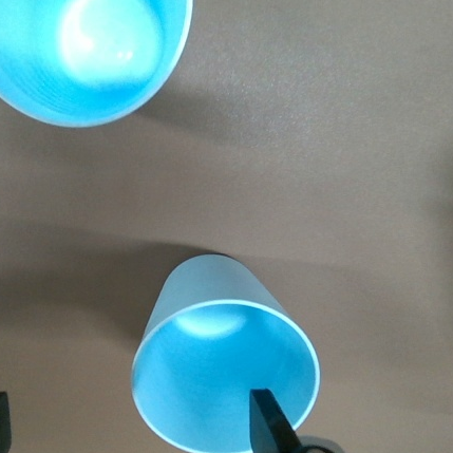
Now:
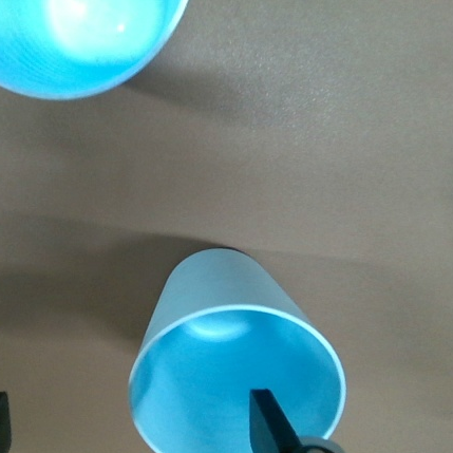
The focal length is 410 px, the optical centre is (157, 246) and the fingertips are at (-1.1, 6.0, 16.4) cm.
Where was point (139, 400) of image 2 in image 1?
[140, 387]
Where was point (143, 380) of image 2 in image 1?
[143, 369]
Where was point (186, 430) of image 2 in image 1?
[182, 413]
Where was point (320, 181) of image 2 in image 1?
[301, 194]
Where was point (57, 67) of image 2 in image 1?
[67, 93]
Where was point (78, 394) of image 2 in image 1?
[80, 388]
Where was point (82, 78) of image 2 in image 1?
[92, 106]
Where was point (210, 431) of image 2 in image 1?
[204, 415]
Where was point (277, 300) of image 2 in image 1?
[264, 299]
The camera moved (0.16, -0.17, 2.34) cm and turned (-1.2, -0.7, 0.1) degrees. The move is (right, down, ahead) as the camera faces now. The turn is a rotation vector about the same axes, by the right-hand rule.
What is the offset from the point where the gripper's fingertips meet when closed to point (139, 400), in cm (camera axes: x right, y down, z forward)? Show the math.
In image 1: (140, 387)
Lens distortion: small
With the camera's turn undone = (140, 387) rotated by (1.2, 0.7, -0.1) degrees = (145, 377)
Shift in y = 377 − 400 = -23 px
Pixels from centre = 377 − 246 = 131 px
Depth = (focal length × move down − pixels from centre × move ahead) ÷ shift = (410 × (-0.17) − 131 × 2.34) ÷ (-23) = (-69.7 − 306.54) ÷ (-23) = -376.24 ÷ (-23) = 16.4 cm
Right of the camera = (x − centre x) × depth ÷ focal length = (139 − 157) × 16.4 ÷ 410 = -0.7 cm
Down from the camera = (y − centre y) × depth ÷ focal length = (400 − 246) × 16.4 ÷ 410 = 6.2 cm
From the fingertips = (right, down, depth) − fingertips = (-0.7, 6.2, 16.4) − (-1.1, 6.0, 16.4) = (0.4, 0.2, 0.0) cm
Between the fingers? yes
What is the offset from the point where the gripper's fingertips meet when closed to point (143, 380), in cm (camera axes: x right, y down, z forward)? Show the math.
In image 1: (143, 369)
Lens distortion: small
With the camera's turn undone = (143, 369) rotated by (1.2, 0.7, -0.1) degrees = (148, 360)
Shift in y = 360 − 380 = -20 px
Pixels from centre = 360 − 246 = 114 px
Depth = (focal length × move down − pixels from centre × move ahead) ÷ shift = (410 × (-0.17) − 114 × 2.34) ÷ (-20) = (-69.7 − 266.76) ÷ (-20) = -336.46 ÷ (-20) = 16.8 cm
Right of the camera = (x − centre x) × depth ÷ focal length = (143 − 157) × 16.8 ÷ 410 = -0.6 cm
Down from the camera = (y − centre y) × depth ÷ focal length = (380 − 246) × 16.8 ÷ 410 = 5.5 cm
From the fingertips = (right, down, depth) − fingertips = (-0.6, 5.5, 16.8) − (-1.1, 6.0, 16.4) = (0.5, -0.5, 0.4) cm
Between the fingers? maybe
